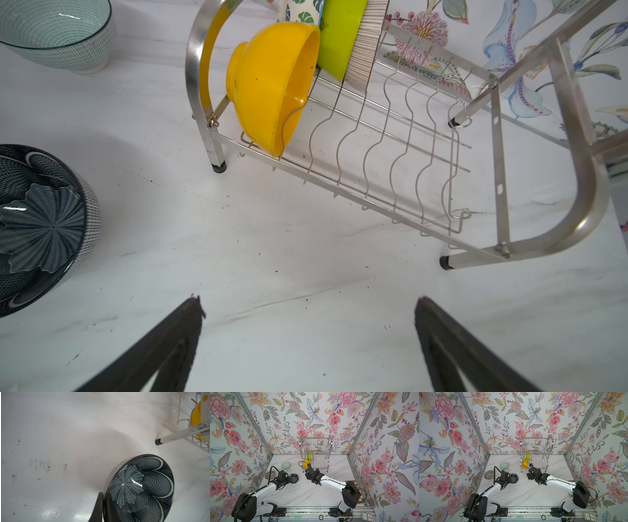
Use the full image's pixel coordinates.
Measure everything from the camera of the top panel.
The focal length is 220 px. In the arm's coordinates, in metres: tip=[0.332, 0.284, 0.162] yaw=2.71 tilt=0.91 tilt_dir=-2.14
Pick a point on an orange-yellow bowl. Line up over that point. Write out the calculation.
Orange-yellow bowl: pixel (271, 85)
Going straight down, the gripper lands at: (277, 301)
Offset right in the image ≈ -0.021 m
Offset up in the image ≈ 0.132 m
Image right, in the arm's axes = (cos(yaw), sin(yaw)) = (cos(2.71), sin(2.71)) = (-0.908, 0.418)
Image up, in the arm's axes = (-sin(yaw), cos(yaw)) = (-0.418, -0.908)
Move = offset right × image right + offset up × image up = -0.021 × (-0.908, 0.418) + 0.132 × (-0.418, -0.908) = (-0.036, -0.129) m
Goal = tip + move = (0.332, 0.284) + (-0.036, -0.129) = (0.296, 0.155) m
Distance to move = √((-0.036)² + (-0.129)²) = 0.134 m
Lined up before moving (within 0.02 m)? 0.134 ≥ 0.02, so no
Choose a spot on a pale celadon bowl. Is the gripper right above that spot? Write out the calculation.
Pale celadon bowl: pixel (54, 30)
Going straight down, the gripper lands at: (277, 301)
Offset right in the image ≈ -0.292 m
Offset up in the image ≈ 0.284 m
Image right, in the arm's axes = (cos(yaw), sin(yaw)) = (cos(2.71), sin(2.71)) = (-0.908, 0.418)
Image up, in the arm's axes = (-sin(yaw), cos(yaw)) = (-0.418, -0.908)
Move = offset right × image right + offset up × image up = -0.292 × (-0.908, 0.418) + 0.284 × (-0.418, -0.908) = (0.146, -0.380) m
Goal = tip + move = (0.332, 0.284) + (0.146, -0.380) = (0.478, -0.096) m
Distance to move = √(0.146² + (-0.380)²) = 0.407 m
Lined up (within 0.02 m)? 0.407 ≥ 0.02, so no
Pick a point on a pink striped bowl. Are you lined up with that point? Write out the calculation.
Pink striped bowl: pixel (367, 41)
Going straight down, the gripper lands at: (277, 301)
Offset right in the image ≈ 0.068 m
Offset up in the image ≈ 0.218 m
Image right, in the arm's axes = (cos(yaw), sin(yaw)) = (cos(2.71), sin(2.71)) = (-0.908, 0.418)
Image up, in the arm's axes = (-sin(yaw), cos(yaw)) = (-0.418, -0.908)
Move = offset right × image right + offset up × image up = 0.068 × (-0.908, 0.418) + 0.218 × (-0.418, -0.908) = (-0.153, -0.170) m
Goal = tip + move = (0.332, 0.284) + (-0.153, -0.170) = (0.179, 0.114) m
Distance to move = √((-0.153)² + (-0.170)²) = 0.229 m
Lined up (within 0.02 m)? 0.229 ≥ 0.02, so no
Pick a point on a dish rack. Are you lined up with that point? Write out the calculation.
Dish rack: pixel (411, 159)
Going straight down, the gripper lands at: (277, 301)
Offset right in the image ≈ 0.195 m
Offset up in the image ≈ 0.180 m
Image right, in the arm's axes = (cos(yaw), sin(yaw)) = (cos(2.71), sin(2.71)) = (-0.908, 0.418)
Image up, in the arm's axes = (-sin(yaw), cos(yaw)) = (-0.418, -0.908)
Move = offset right × image right + offset up × image up = 0.195 × (-0.908, 0.418) + 0.180 × (-0.418, -0.908) = (-0.252, -0.082) m
Goal = tip + move = (0.332, 0.284) + (-0.252, -0.082) = (0.080, 0.202) m
Distance to move = √((-0.252)² + (-0.082)²) = 0.265 m
Lined up (within 0.02 m)? 0.265 ≥ 0.02, so no
